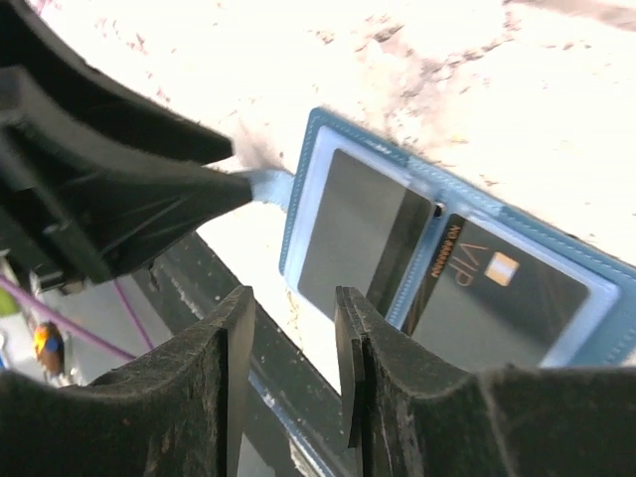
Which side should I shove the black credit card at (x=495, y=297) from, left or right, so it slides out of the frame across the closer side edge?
left

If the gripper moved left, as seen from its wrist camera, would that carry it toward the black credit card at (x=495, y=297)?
no

